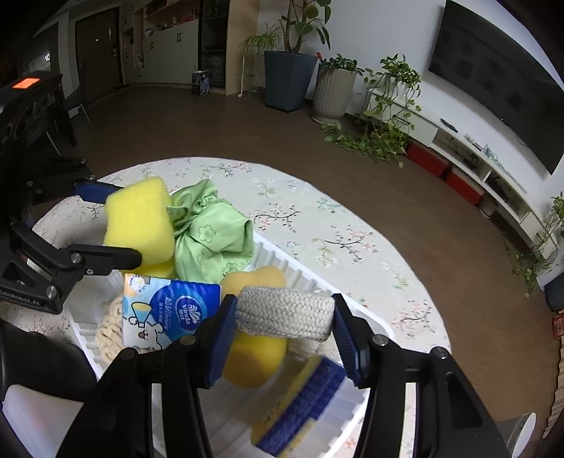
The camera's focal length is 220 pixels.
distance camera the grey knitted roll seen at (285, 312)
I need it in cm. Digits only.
10.4
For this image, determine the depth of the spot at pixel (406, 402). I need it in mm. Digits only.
141
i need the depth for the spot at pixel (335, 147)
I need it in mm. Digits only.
1304
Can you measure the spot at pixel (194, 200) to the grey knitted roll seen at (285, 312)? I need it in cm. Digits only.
11.8
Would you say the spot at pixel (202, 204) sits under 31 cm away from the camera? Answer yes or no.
Yes
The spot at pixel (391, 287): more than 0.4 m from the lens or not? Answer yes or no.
No
